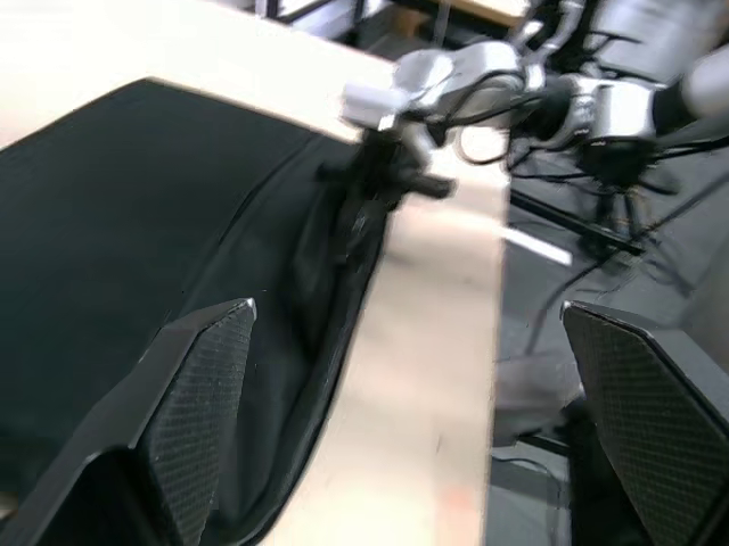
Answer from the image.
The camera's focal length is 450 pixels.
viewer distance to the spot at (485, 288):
38.5 centimetres
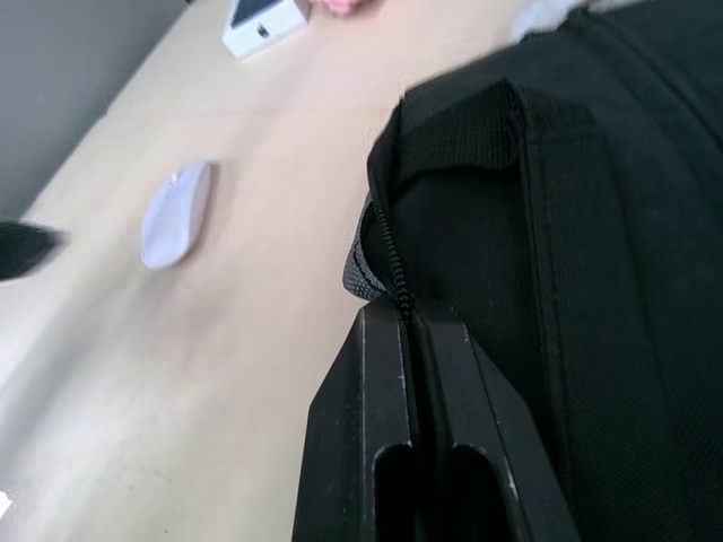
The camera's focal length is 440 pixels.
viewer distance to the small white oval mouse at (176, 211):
35.5 centimetres
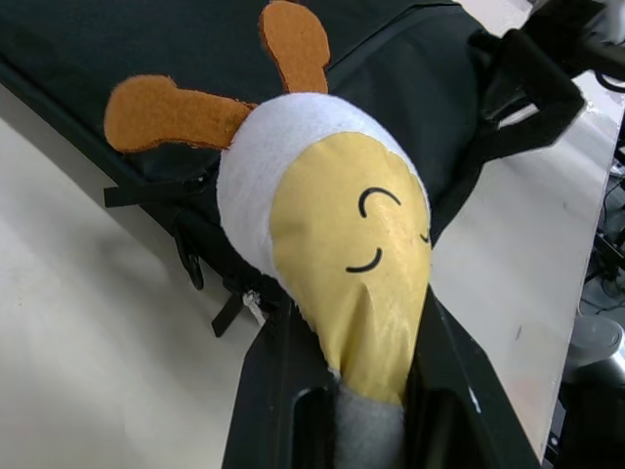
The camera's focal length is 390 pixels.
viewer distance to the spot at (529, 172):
30.6 centimetres
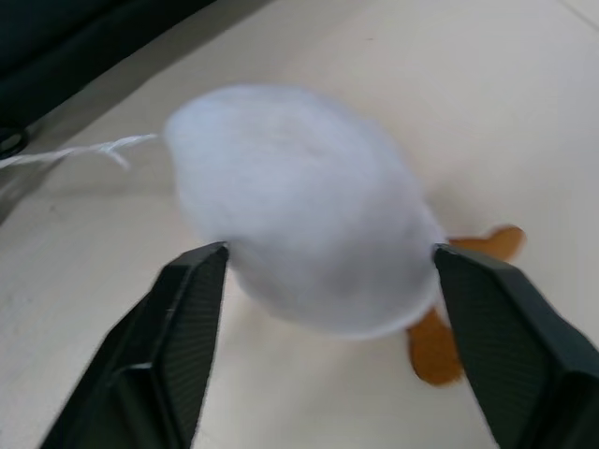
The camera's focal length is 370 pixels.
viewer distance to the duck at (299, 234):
9.1 centimetres
